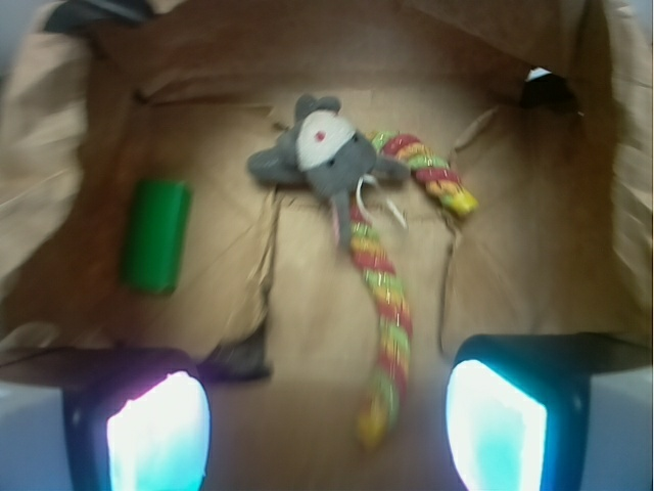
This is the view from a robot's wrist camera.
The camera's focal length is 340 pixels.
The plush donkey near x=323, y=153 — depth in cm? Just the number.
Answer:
16.1
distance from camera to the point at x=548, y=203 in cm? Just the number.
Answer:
18.5
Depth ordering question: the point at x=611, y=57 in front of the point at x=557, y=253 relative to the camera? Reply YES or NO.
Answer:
YES
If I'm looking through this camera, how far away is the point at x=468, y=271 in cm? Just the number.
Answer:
19.2
